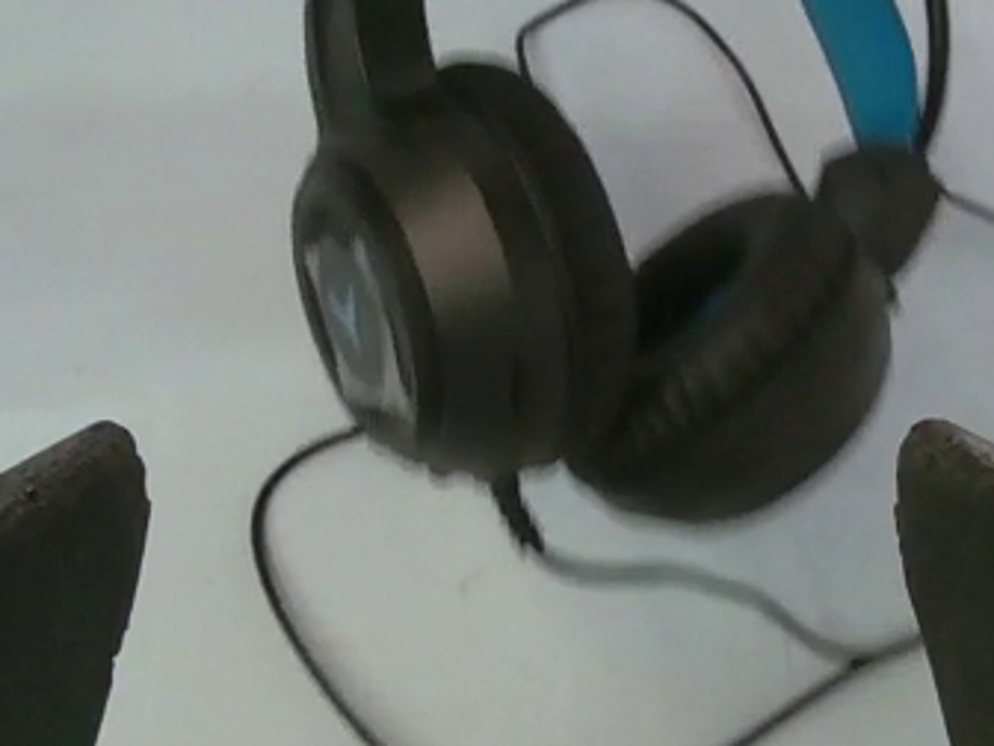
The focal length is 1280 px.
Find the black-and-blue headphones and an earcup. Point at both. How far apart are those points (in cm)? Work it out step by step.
Black-and-blue headphones: pixel (678, 377), depth ≈ 30.7 cm
Earcup: pixel (764, 303), depth ≈ 31.2 cm
Gap in the image plane ≈ 2.8 cm
Depth gap = 31.2 - 30.7 = 0.5 cm
Straight-line distance = √(gap in the image plane² + depth gap²) = √(2.8² + 0.5²) = 2.8 cm
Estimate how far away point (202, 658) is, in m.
0.39
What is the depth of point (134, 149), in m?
0.49
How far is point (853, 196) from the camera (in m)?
0.35
